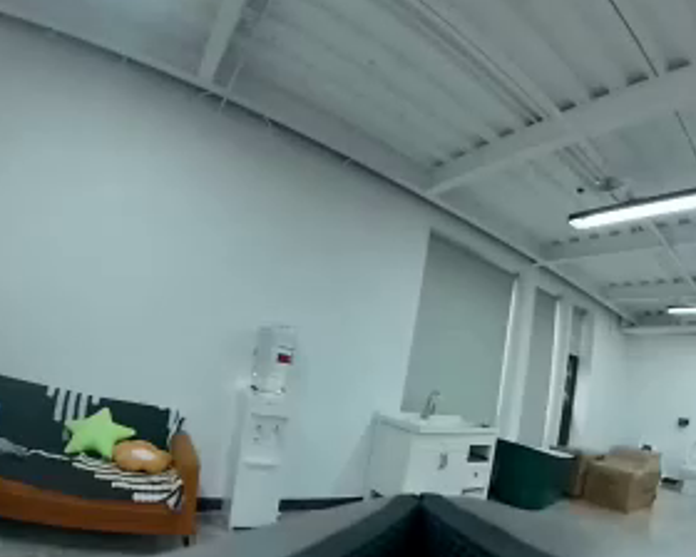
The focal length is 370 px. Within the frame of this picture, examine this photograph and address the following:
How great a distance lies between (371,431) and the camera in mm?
2789

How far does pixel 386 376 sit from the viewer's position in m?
2.915

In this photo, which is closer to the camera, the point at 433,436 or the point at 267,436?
the point at 267,436

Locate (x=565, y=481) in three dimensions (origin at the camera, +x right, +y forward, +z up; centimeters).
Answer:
(233.7, 330.0, -223.0)

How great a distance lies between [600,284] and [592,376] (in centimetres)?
138.5

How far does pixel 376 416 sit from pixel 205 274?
1629mm

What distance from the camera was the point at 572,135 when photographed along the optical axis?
1.919 meters

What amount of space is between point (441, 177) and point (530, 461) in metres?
2.675

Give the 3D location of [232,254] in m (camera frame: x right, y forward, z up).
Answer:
(-0.751, 2.447, 0.157)

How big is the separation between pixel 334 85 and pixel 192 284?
1559 millimetres

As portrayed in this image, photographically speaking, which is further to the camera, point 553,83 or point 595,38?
point 553,83

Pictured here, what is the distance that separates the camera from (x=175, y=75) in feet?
7.317

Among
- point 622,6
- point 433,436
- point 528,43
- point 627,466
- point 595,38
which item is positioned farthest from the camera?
point 627,466

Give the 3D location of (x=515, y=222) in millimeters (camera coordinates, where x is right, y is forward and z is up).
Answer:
(1717, 3619, 610)

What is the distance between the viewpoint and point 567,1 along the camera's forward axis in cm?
134.9

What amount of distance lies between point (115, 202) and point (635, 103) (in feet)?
9.840

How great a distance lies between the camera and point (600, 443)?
15.079ft

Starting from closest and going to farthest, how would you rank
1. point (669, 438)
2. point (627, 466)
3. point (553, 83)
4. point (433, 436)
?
1. point (553, 83)
2. point (433, 436)
3. point (627, 466)
4. point (669, 438)

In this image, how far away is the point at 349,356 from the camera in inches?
109.06

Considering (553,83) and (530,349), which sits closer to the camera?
(553,83)

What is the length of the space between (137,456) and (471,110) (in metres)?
2.767

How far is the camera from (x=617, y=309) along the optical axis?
4.929 metres

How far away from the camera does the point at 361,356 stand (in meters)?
2.822
